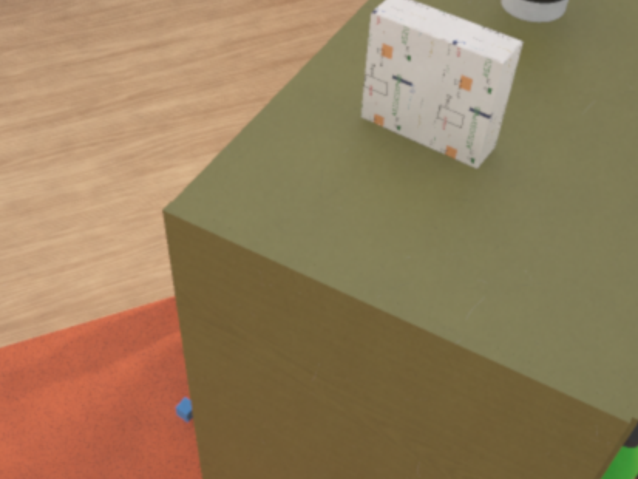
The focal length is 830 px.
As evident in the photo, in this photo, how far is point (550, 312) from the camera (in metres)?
0.439

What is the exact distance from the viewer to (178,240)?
49.1 cm

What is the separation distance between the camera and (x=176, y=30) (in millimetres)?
2787

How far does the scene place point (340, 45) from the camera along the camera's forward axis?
0.595 metres

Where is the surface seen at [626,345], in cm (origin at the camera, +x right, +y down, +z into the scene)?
(15.6, 5.4, 42.6)

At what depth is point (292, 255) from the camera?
1.505 feet

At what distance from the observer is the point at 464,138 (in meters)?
0.503

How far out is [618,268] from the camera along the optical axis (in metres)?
0.462

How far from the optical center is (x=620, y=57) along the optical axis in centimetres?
59.7

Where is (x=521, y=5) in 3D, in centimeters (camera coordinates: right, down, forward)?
(14.7, -17.0, 61.9)

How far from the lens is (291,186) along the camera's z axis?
1.628 feet

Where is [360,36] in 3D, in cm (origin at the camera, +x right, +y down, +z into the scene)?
(3.0, -14.5, 60.4)
